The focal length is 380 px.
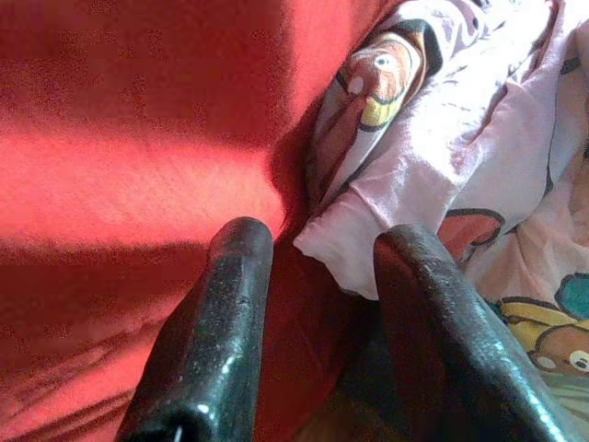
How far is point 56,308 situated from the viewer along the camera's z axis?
107 millimetres

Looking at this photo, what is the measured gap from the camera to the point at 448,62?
0.782 feet

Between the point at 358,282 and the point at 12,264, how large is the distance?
0.204 m

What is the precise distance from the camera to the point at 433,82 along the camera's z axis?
0.235 m

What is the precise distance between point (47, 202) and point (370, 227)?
170 millimetres

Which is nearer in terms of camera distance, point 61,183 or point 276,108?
point 61,183

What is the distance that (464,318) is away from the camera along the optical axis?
0.197ft

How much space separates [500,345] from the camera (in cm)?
5.7

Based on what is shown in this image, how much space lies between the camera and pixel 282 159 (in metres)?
0.196

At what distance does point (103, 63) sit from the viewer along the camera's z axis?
82 mm

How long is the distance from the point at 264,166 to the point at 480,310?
0.129 m

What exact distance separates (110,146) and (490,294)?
241 millimetres

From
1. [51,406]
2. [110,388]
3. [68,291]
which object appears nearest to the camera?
[68,291]

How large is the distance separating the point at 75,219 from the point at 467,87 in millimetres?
237

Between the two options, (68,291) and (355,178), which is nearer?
(68,291)

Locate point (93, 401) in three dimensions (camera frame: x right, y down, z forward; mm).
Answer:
(-96, 86, 174)

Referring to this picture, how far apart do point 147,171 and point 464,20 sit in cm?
24.1

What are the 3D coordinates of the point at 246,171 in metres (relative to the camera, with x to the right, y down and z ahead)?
(-0.021, -0.021, 0.159)

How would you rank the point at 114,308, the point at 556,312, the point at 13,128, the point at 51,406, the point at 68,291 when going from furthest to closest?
the point at 556,312 > the point at 51,406 > the point at 114,308 > the point at 68,291 > the point at 13,128

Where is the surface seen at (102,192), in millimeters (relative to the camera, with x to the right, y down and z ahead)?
(-52, -8, 100)

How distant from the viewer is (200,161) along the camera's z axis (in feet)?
0.419

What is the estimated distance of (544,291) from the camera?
0.223 m
